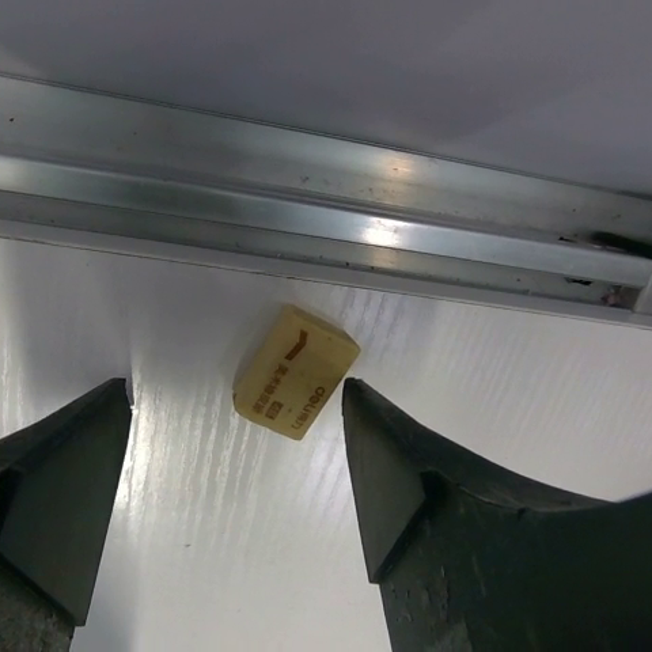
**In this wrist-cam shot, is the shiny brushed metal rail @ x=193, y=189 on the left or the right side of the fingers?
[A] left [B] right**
[A] left

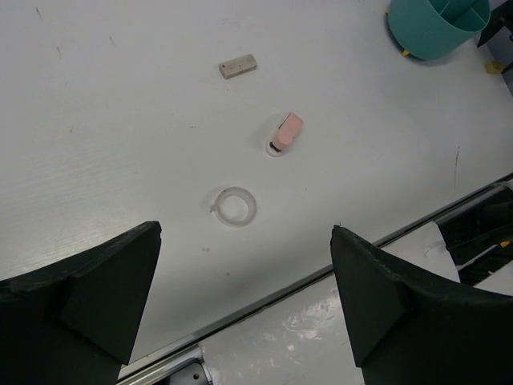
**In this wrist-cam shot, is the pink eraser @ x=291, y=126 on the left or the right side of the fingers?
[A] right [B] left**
[A] right

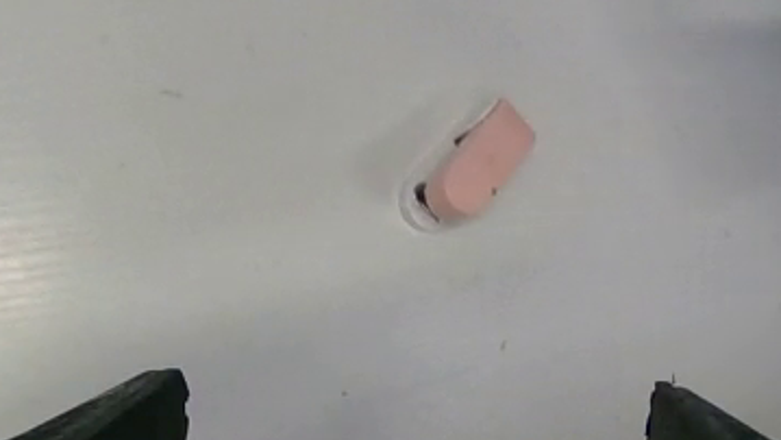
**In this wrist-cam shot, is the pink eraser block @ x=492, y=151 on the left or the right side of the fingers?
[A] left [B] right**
[B] right

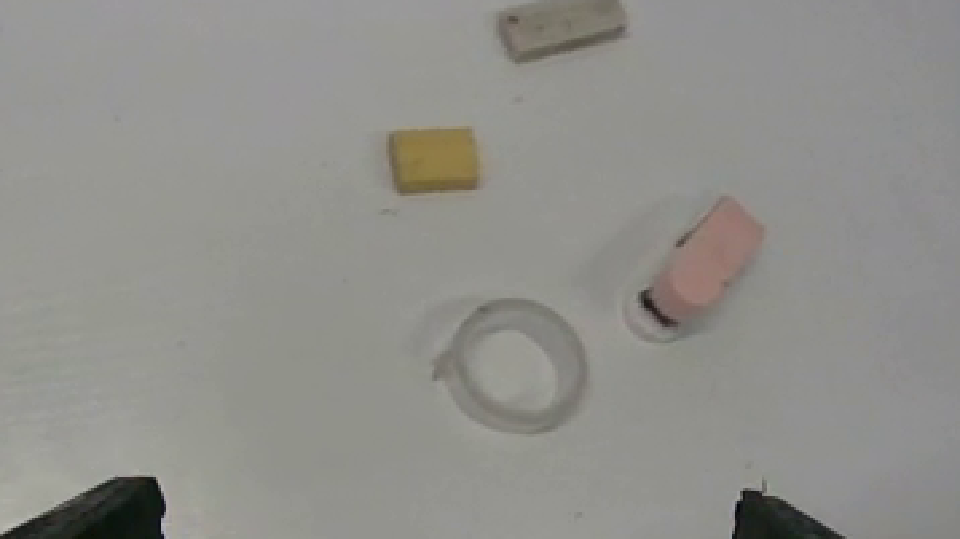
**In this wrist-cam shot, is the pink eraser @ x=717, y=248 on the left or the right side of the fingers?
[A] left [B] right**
[B] right

